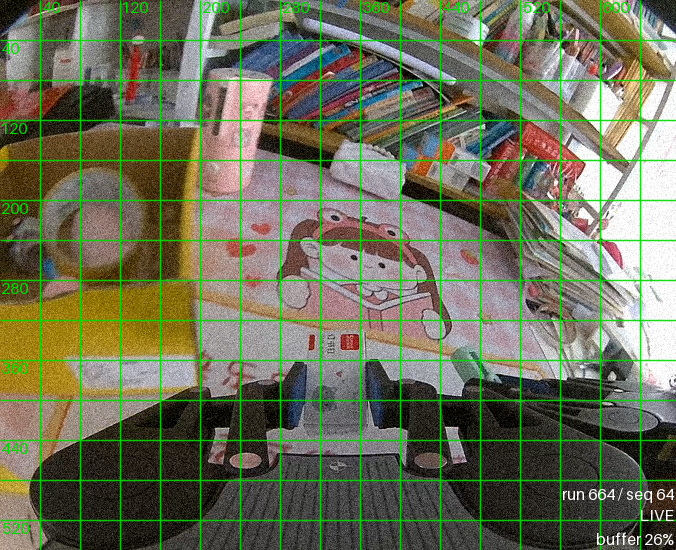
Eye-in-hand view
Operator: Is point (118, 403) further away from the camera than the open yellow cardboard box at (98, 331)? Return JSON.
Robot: {"value": true}
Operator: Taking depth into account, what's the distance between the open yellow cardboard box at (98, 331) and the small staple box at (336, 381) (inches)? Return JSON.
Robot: {"value_in": 5.0}
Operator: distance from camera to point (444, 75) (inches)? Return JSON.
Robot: {"value_in": 18.5}
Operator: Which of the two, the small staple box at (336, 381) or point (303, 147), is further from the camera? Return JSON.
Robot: {"value": "point (303, 147)"}
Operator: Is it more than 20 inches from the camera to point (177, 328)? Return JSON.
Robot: {"value": false}
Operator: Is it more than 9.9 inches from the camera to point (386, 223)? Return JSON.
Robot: {"value": true}
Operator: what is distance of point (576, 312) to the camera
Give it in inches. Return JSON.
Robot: {"value_in": 18.2}
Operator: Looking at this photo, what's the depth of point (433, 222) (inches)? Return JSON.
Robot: {"value_in": 20.9}
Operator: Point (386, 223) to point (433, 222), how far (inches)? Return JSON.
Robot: {"value_in": 4.4}
